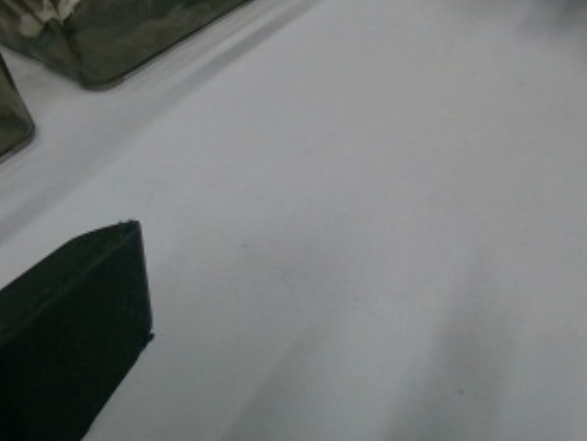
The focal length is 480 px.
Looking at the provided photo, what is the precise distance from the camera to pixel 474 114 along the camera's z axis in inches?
8.32

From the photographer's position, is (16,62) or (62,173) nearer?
(62,173)

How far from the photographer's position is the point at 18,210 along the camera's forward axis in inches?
6.76

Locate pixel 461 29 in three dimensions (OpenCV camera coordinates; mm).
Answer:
(96, -109, 259)

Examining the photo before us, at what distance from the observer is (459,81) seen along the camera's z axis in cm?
22.8

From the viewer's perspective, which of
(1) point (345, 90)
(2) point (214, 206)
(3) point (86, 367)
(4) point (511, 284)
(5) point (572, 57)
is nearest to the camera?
(3) point (86, 367)

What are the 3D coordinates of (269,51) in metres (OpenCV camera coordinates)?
(-0.012, -0.085, 0.238)

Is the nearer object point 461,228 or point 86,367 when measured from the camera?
point 86,367

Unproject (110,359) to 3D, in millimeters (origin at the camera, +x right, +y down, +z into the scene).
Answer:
(-28, 21, 75)

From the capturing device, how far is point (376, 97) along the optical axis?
21.7 cm

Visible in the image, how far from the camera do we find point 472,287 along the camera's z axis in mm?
153

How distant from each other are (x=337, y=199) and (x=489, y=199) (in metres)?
0.060

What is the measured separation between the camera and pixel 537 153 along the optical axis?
195 millimetres

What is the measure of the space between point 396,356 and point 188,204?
0.294 feet

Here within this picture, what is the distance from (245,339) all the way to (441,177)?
100mm

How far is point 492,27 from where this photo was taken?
0.263 metres

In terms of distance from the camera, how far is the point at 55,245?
6.36 inches

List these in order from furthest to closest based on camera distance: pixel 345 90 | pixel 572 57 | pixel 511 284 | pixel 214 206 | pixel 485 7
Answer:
pixel 485 7 > pixel 572 57 > pixel 345 90 > pixel 214 206 > pixel 511 284

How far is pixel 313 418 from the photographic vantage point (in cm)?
12.8

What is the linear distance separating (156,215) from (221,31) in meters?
0.123

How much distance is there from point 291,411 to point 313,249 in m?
0.054

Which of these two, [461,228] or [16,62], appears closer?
[461,228]

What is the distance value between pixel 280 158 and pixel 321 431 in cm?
10.4
